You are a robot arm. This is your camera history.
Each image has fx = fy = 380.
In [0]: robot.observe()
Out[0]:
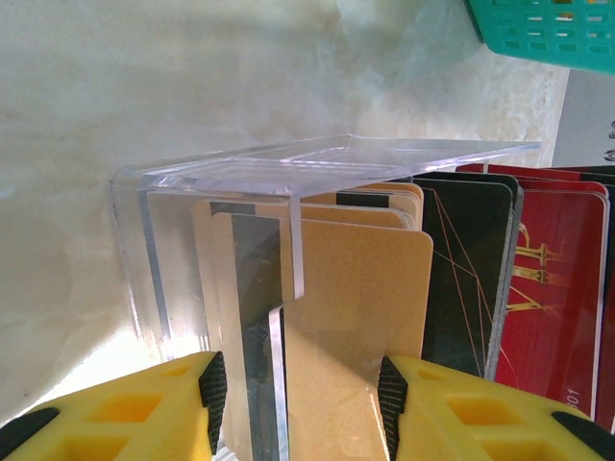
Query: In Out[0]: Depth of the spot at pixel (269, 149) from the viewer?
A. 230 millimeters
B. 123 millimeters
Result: B
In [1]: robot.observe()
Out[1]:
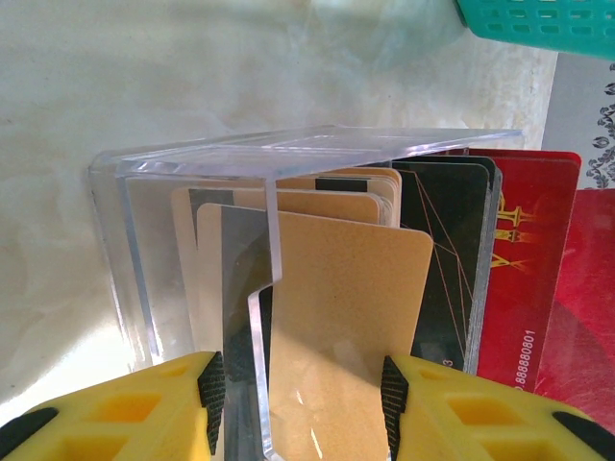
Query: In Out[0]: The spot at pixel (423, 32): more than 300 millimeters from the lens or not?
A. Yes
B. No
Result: B
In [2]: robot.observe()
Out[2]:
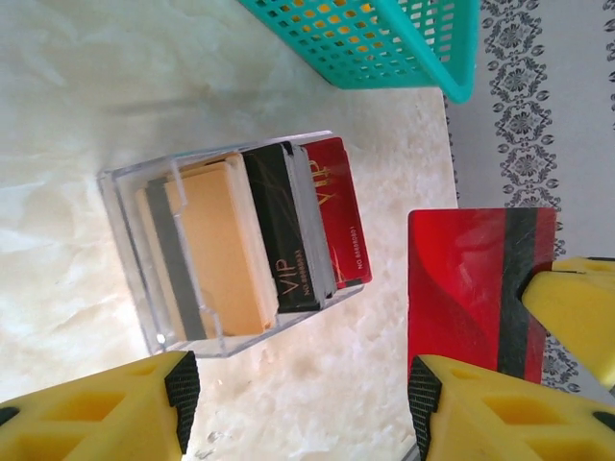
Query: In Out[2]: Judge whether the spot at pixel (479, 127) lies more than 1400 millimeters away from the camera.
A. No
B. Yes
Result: A
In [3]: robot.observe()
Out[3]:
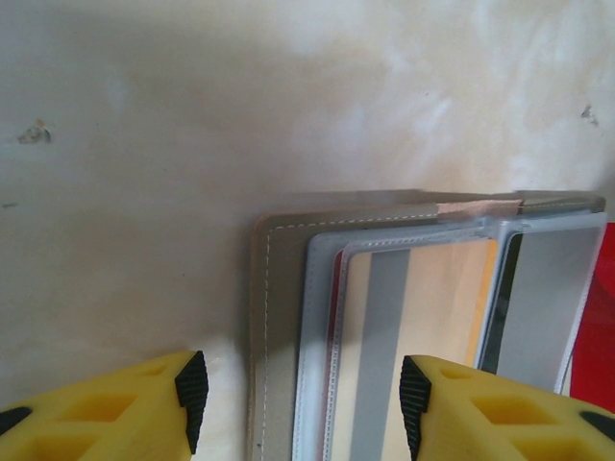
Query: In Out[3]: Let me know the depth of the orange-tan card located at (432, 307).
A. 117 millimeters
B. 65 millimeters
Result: A
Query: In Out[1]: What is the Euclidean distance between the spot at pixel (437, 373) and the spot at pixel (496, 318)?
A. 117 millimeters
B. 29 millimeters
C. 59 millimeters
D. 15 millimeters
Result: C
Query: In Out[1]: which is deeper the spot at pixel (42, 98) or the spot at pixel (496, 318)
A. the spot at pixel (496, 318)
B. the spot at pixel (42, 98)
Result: A
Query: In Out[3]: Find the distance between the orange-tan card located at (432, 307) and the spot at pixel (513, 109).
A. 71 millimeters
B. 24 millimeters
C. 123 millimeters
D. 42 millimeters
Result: A
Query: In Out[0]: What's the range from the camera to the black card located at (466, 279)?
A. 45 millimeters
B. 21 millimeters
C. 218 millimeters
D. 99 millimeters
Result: D
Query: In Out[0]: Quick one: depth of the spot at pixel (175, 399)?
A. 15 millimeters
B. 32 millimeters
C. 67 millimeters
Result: C
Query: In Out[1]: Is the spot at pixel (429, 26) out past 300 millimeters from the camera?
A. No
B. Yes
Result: A
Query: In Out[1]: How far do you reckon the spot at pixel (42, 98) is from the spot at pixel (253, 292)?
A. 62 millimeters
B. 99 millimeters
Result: A
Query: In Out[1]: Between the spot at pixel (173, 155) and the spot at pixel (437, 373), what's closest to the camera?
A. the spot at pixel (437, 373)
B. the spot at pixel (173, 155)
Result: A
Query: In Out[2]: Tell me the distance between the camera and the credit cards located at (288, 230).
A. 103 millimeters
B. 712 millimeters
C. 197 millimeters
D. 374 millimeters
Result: C
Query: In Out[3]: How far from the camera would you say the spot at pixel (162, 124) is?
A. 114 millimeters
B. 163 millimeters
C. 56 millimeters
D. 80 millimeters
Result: D
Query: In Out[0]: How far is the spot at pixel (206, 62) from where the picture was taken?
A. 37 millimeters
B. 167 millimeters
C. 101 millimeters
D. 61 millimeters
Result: C
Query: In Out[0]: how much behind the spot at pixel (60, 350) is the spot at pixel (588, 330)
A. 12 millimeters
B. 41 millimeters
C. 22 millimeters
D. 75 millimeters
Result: C
